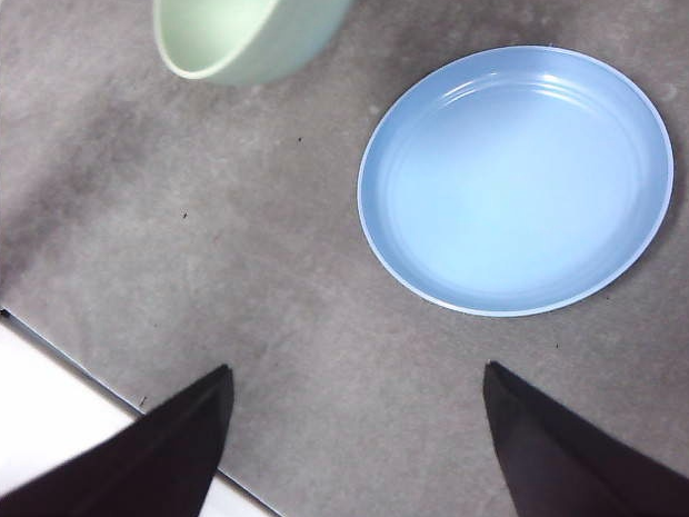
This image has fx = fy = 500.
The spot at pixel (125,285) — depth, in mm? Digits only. 445
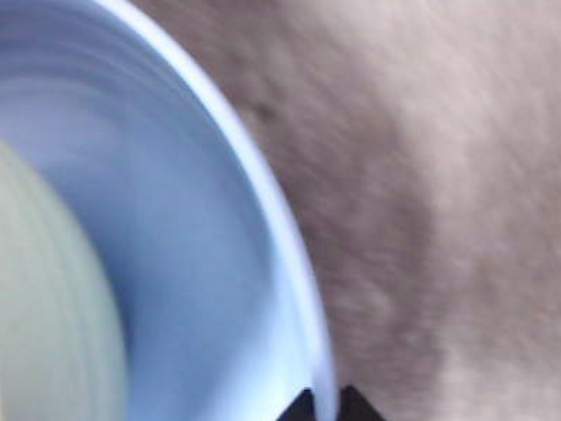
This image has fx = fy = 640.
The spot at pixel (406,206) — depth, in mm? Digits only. 140
